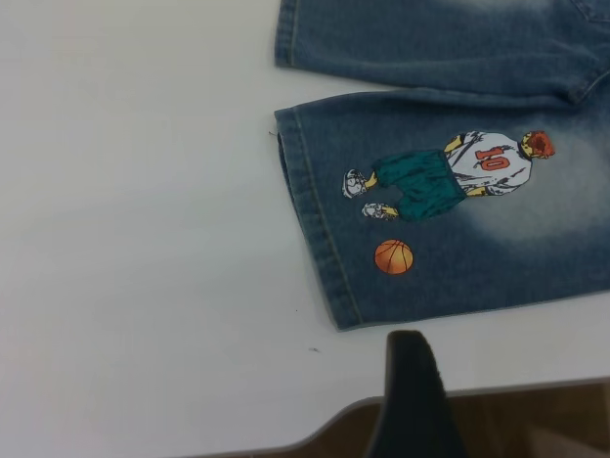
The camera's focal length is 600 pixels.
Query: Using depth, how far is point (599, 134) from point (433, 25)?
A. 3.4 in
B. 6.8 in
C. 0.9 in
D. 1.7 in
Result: B.
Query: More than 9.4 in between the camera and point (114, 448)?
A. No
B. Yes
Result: B.
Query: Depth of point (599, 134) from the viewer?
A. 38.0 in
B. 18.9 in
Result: B.
